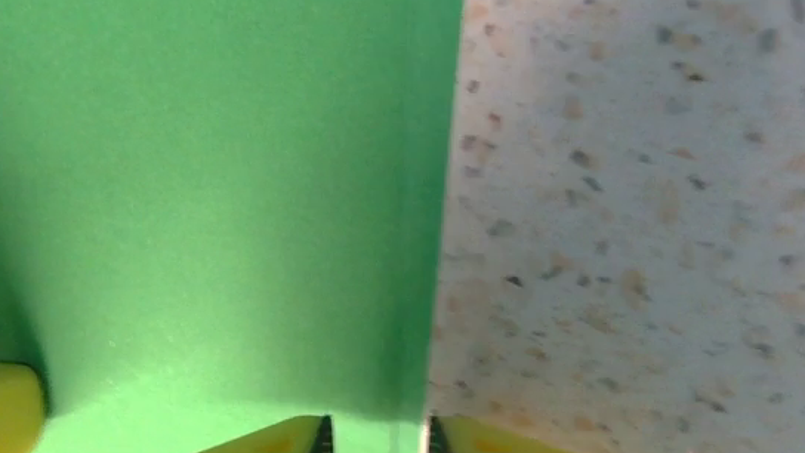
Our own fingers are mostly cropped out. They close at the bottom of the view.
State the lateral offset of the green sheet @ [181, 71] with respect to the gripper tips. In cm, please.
Left: 3.1 cm.

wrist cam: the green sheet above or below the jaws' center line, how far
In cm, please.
Up: 5.4 cm.

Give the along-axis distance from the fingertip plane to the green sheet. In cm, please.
2.4 cm.

